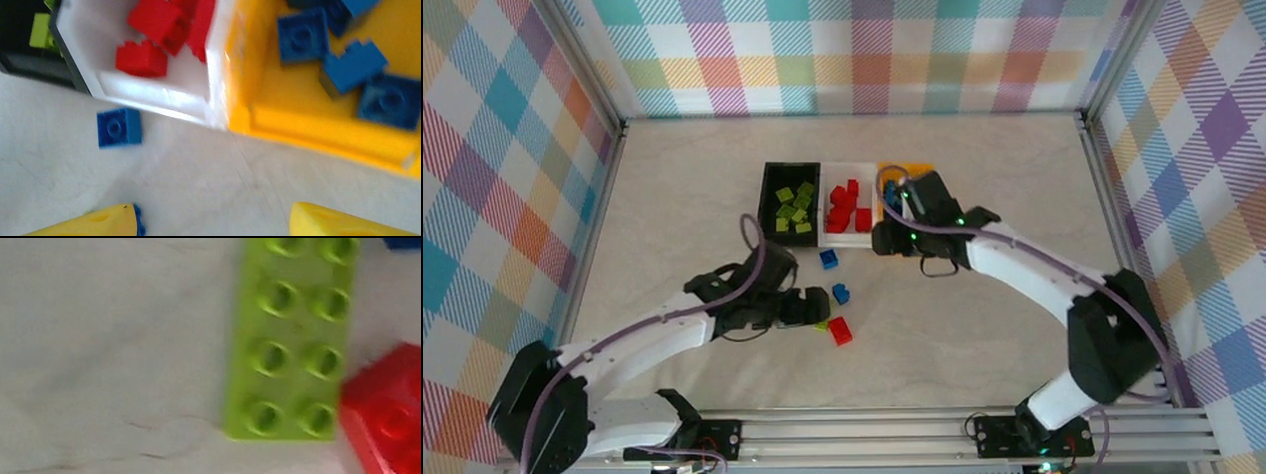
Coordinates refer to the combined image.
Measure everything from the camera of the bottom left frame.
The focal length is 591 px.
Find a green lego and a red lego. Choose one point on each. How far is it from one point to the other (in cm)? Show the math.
Green lego: at (297, 323), depth ≈ 15.9 cm
Red lego: at (418, 435), depth ≈ 16.6 cm
Difference across the image ≈ 4.7 cm
Depth difference = 16.6 − 15.9 = 0.7 cm
Total distance = √(difference across the image² + depth difference²) = √(4.7² + 0.7²) = 4.8 cm
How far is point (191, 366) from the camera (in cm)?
16.0
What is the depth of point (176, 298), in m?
0.16
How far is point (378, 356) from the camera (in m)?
0.18
